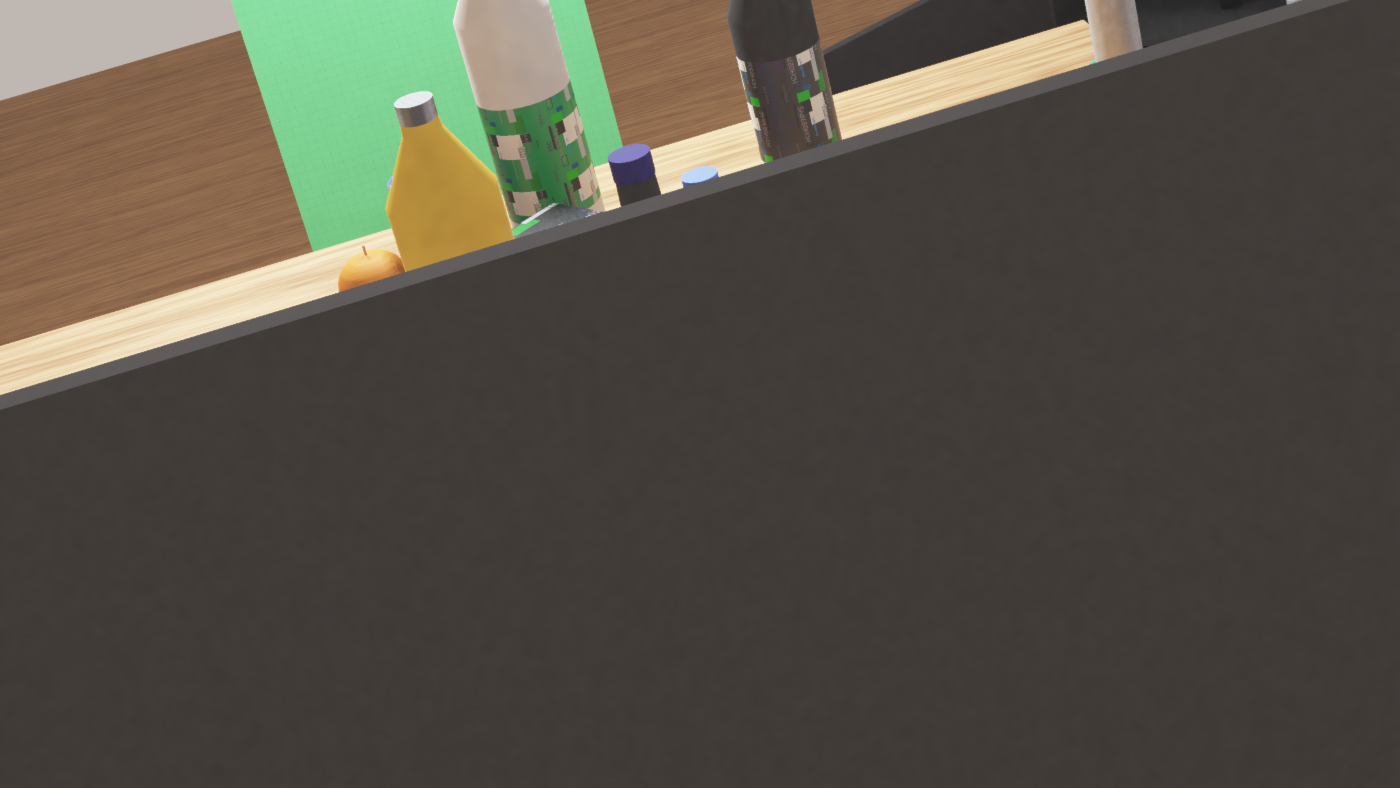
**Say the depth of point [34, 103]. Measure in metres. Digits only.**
6.37

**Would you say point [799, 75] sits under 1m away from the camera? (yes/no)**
No.

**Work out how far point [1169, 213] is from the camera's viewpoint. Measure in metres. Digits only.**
1.53

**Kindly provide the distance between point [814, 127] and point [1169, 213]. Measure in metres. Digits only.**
0.92

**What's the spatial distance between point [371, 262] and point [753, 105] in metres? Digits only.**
0.37

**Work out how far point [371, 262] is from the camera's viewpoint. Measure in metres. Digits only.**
2.43

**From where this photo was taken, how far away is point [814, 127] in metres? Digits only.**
2.42

